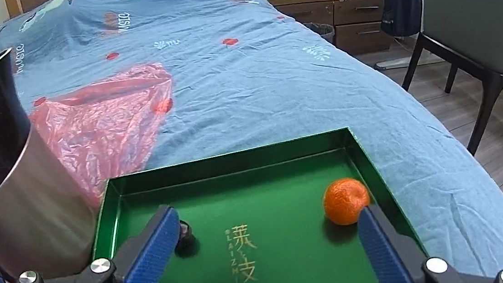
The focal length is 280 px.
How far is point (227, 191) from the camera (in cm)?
31.1
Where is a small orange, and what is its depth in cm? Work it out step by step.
Pixel: (346, 196)
Edges: (331, 220), (359, 181)
Size in the image = sqrt((359 - 331)**2 + (220 - 181)**2) = 48 px
True size ~ 4.5 cm
Distance from the camera = focal length * true size / size in the image = 280 * 4.5 / 48 = 26.2 cm
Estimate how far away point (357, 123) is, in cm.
37.4
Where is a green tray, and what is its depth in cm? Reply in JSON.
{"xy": [275, 280], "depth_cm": 22.5}
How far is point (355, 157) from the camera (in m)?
0.31
